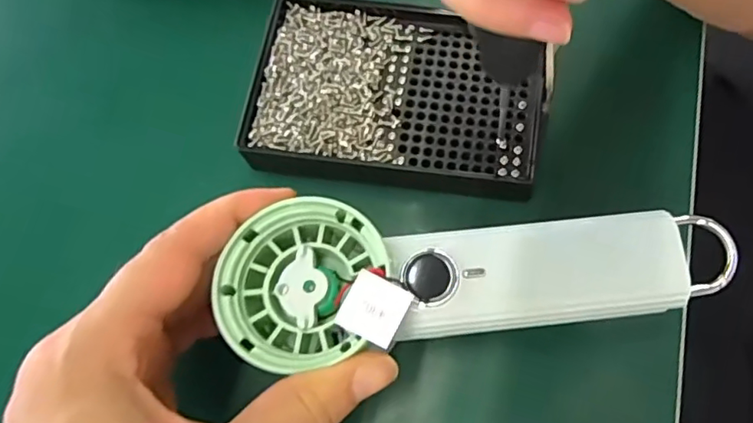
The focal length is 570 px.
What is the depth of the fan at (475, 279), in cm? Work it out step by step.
Edge pixels: (210, 312), (722, 226)
True size ~ 19.6 cm
Size in pixels = sqrt((722 - 210)**2 + (312 - 226)**2) = 519 px
Distance from the camera = focal length * true size / size in pixels = 570 * 19.6 / 519 = 21.5 cm
